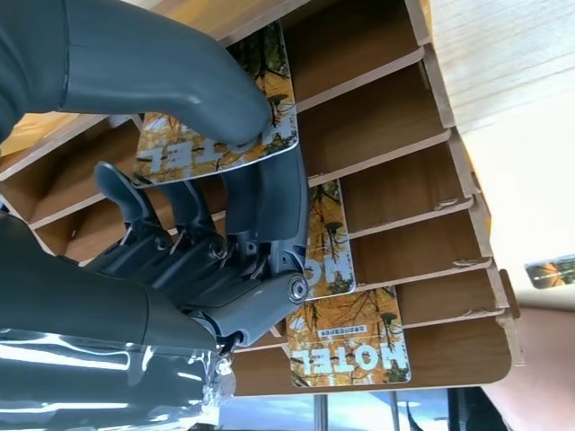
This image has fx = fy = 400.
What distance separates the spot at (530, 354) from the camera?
The depth is 14.4 inches.
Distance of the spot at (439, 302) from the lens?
Somewhere near 7.3 inches.
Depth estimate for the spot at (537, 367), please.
About 14.3 inches from the camera.
